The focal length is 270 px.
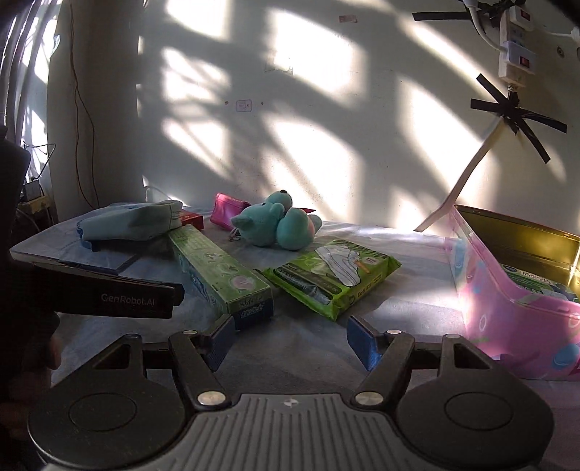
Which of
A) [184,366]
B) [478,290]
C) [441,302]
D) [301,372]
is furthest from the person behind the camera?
[441,302]

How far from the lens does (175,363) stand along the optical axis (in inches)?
2.81

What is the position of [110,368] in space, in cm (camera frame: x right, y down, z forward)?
(-5.9, 3.7, 6.6)

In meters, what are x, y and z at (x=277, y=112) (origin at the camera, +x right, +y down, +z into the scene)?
(-0.028, -0.259, 0.441)

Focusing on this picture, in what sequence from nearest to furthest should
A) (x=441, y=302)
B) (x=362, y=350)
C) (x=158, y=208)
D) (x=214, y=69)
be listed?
1. (x=362, y=350)
2. (x=441, y=302)
3. (x=158, y=208)
4. (x=214, y=69)

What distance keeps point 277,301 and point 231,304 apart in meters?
0.058

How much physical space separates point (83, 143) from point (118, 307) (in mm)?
811

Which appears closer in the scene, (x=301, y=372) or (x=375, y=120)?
(x=301, y=372)

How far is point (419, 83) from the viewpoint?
0.347 meters

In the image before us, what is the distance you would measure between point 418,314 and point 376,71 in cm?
38.9

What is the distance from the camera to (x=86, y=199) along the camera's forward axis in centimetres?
63.6

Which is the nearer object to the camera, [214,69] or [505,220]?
[505,220]

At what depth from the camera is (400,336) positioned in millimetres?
90

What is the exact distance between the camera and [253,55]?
0.402 metres

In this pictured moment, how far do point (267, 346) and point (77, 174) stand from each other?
827 millimetres

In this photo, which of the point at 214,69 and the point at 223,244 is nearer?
the point at 223,244

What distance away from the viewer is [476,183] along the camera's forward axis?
383 mm

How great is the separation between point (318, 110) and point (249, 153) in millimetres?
157

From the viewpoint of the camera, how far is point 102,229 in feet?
1.023

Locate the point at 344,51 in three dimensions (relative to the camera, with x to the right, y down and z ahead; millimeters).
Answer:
(88, -350, 359)

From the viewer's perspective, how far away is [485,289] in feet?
0.558

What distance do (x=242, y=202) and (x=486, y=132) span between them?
1.419 ft

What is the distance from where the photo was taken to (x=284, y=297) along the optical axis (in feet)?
0.808
